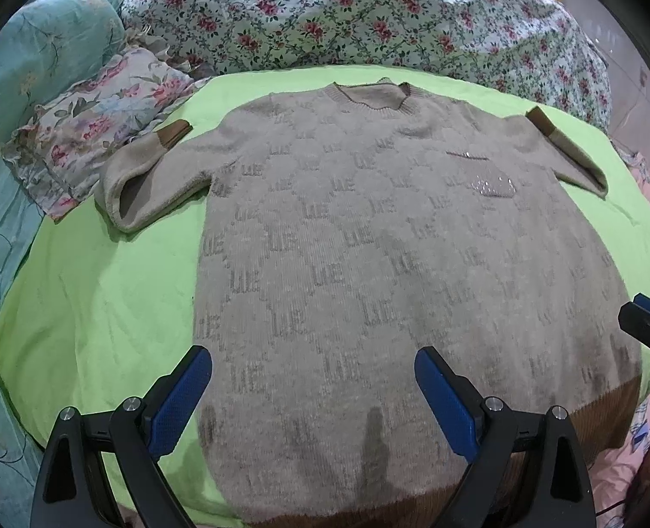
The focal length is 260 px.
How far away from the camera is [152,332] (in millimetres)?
186

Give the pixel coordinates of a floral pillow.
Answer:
[95, 119]

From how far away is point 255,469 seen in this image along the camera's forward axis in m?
0.132

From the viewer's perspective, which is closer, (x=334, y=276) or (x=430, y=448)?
(x=430, y=448)

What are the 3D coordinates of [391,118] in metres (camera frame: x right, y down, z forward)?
(0.102, -0.219, 0.351)

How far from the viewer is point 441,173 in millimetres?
288

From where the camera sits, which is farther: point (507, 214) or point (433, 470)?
point (507, 214)

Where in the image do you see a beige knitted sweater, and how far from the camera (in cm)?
(382, 260), 21.7 cm

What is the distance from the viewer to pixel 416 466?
127 millimetres

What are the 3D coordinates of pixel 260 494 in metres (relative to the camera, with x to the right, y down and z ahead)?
(-0.040, 0.152, 0.123)

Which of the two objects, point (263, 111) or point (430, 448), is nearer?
point (430, 448)

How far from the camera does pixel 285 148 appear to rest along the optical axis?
0.309 meters

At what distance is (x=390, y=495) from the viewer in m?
0.119

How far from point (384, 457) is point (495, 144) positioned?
1.484 feet

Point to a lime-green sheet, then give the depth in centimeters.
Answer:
(95,312), 19.1 centimeters

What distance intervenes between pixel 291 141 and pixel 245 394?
293mm

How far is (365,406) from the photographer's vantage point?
15.2 centimetres

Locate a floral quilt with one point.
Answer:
(361, 29)

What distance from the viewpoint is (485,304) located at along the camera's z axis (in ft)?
0.605

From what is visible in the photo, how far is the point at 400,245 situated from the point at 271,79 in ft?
1.434

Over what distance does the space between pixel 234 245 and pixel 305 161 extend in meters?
0.137
